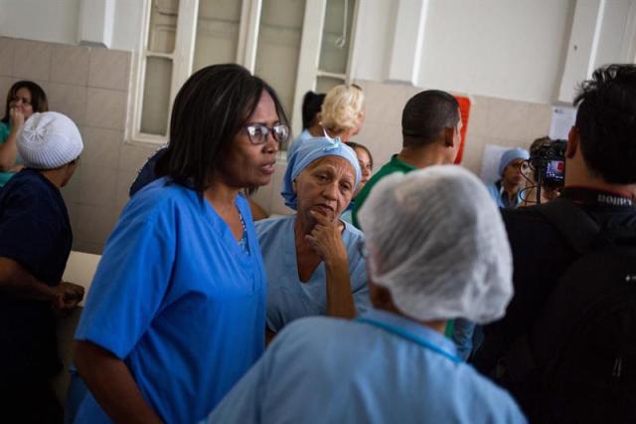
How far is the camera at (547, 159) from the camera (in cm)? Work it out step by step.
Endpoints: (547, 137), (547, 186)
Real size ≈ 16.3 cm
Apparent size = 186 − 137 = 49 px
Focal length ≈ 570 px
Distance = focal length × real size ÷ apparent size = 570 × 16.3 ÷ 49 = 189.6 cm
